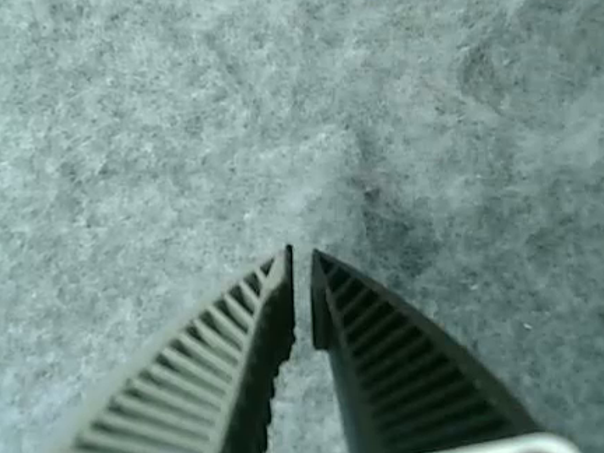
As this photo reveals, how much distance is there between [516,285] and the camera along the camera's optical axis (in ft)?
0.532

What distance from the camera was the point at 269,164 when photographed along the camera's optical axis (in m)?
0.184

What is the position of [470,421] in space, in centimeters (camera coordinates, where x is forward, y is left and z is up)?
(8.9, -2.4, -2.7)

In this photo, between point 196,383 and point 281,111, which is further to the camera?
point 281,111

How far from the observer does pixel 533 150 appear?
0.540 feet

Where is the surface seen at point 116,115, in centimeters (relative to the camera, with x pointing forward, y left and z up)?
(19.5, 5.6, 3.4)

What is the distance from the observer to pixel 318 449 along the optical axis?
17.4 cm

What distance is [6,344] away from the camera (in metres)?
0.198

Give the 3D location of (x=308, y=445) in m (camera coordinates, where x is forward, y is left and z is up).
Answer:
(0.174, -0.002, -0.059)

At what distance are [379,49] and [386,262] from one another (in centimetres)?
6.0

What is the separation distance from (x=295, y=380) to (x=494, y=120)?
9.0cm

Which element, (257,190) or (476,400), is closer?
(476,400)

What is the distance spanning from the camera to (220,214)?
0.609 ft

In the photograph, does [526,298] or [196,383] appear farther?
[526,298]

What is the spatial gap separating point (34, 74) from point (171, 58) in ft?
0.146

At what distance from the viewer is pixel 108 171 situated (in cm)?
19.4

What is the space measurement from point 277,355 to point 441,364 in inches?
1.44

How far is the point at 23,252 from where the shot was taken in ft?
0.654

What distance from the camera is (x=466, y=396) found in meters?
0.094

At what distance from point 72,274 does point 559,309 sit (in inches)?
5.48

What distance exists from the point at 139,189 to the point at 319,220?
5.6 centimetres
